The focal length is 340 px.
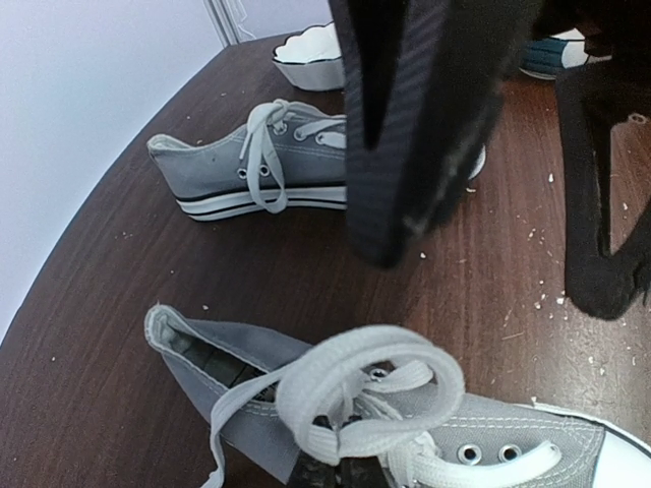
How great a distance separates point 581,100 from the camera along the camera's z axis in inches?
3.03

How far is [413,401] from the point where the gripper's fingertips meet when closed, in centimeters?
3.3

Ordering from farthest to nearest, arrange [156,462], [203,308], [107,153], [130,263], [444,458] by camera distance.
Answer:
1. [107,153]
2. [130,263]
3. [203,308]
4. [156,462]
5. [444,458]

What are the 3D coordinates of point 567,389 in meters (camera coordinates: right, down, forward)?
(0.123, 0.072, 0.143)

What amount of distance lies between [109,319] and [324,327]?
189 millimetres

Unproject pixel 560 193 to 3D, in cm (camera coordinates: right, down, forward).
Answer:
(16.7, -4.5, 21.2)

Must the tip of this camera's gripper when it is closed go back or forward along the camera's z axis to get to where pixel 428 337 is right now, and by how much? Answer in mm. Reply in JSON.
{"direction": "forward", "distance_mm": 88}

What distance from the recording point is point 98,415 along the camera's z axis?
19.4 cm

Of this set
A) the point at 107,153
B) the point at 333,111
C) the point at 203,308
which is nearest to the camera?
the point at 203,308

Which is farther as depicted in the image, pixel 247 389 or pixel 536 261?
pixel 536 261

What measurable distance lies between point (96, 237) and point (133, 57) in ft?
1.063

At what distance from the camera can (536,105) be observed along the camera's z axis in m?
0.274

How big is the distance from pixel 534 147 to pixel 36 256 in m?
0.558

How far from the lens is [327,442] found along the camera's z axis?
74mm

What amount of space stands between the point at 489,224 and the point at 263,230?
0.163 m

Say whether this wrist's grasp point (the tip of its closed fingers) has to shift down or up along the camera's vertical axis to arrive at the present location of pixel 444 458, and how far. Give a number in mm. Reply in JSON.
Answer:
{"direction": "down", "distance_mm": 22}

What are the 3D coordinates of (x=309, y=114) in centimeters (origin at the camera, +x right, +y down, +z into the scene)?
(-1.8, -10.4, 23.9)

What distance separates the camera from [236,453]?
165 millimetres

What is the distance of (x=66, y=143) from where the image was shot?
352 millimetres

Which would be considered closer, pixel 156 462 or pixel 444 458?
pixel 444 458

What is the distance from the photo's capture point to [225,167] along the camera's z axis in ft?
0.755

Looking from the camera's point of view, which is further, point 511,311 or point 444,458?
point 511,311

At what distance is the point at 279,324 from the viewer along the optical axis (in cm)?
20.7

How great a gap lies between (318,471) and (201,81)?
1.902 feet

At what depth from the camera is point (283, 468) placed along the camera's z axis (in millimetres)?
117

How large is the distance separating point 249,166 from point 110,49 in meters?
0.425

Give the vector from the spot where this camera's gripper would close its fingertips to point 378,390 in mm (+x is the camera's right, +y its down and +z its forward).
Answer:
(14, -7, 16)
